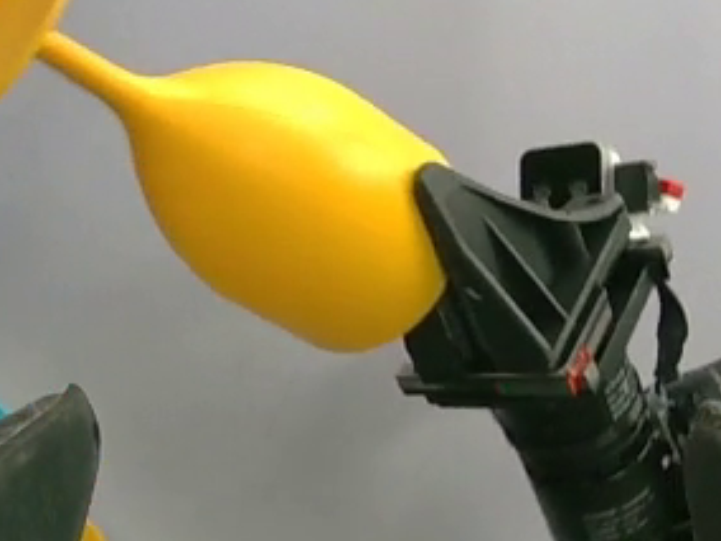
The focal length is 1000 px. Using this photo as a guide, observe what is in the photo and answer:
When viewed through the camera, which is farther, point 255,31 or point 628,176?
point 255,31

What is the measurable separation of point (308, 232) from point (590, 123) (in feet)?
1.519

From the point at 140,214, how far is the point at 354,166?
539 millimetres

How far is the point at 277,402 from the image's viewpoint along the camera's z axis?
2.687ft

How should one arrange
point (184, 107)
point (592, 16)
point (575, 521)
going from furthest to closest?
point (592, 16)
point (575, 521)
point (184, 107)

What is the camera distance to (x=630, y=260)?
386mm

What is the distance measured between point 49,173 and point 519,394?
1.897 ft

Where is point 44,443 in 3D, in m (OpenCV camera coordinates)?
(-0.041, 0.022, 0.129)

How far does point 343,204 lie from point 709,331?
50.9 centimetres

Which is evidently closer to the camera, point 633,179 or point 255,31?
point 633,179

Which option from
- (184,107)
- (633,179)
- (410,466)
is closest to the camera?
(184,107)

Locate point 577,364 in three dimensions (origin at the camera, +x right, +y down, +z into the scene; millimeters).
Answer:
(74, 32, 336)

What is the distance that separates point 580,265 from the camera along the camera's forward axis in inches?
14.44

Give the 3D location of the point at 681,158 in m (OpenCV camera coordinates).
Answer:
(0.229, -0.080, 0.702)

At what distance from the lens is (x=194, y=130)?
0.280 meters

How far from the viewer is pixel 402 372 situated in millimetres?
378

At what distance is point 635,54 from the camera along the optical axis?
2.277 feet

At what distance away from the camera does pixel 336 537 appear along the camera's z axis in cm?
83.6

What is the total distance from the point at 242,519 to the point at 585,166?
1.732ft

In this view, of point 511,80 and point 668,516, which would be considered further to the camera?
point 511,80

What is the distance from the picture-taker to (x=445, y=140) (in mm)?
737

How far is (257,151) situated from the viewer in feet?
0.938

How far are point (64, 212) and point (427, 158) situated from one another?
562 millimetres
